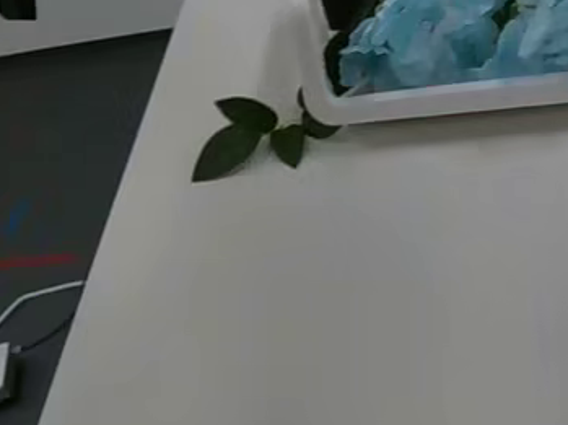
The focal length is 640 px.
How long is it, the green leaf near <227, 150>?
2.6 inches

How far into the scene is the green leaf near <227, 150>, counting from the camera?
22.5 inches

